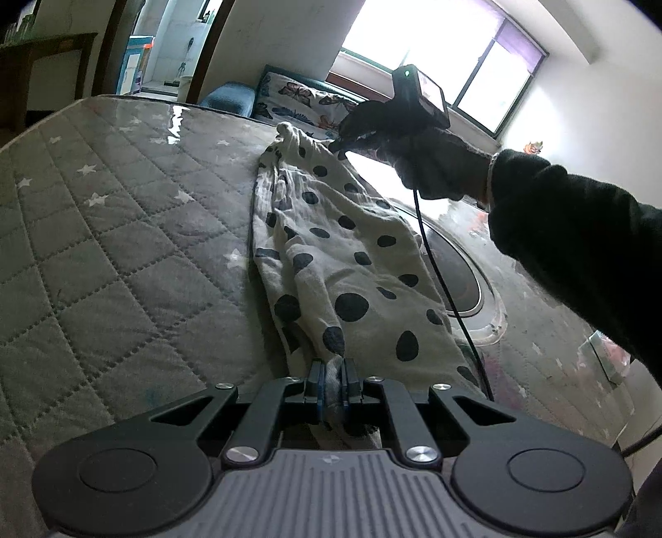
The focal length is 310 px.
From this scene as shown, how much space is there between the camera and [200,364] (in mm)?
161

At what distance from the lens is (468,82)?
2467mm

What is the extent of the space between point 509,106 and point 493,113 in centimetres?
24.9

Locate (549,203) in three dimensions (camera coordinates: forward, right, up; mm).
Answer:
(229, 204, 83)

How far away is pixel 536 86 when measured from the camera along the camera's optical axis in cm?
229.1

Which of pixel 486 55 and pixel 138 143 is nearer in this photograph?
pixel 138 143

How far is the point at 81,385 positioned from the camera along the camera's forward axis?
115 mm

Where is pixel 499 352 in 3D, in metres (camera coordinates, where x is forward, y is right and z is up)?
(0.306, 0.187, -0.068)

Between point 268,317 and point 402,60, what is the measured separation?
315.5cm

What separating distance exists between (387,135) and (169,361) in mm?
347

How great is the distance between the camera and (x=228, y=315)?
19.5 cm

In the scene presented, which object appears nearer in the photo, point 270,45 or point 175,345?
point 175,345

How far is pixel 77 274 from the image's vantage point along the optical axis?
0.157 metres

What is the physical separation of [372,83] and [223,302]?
2.836 m

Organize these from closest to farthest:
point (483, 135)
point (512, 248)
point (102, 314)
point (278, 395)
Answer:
1. point (278, 395)
2. point (102, 314)
3. point (512, 248)
4. point (483, 135)

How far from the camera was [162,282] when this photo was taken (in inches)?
7.40

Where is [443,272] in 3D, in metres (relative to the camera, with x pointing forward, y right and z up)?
(0.392, 0.148, 0.026)

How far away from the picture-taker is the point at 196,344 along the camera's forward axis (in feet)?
0.555

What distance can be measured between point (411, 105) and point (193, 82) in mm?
2024

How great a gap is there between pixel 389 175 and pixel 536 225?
1.416ft

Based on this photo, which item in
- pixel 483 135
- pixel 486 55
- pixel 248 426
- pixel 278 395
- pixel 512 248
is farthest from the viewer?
pixel 483 135

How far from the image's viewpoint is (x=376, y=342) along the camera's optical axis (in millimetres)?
195

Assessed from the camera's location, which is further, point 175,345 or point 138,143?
point 138,143
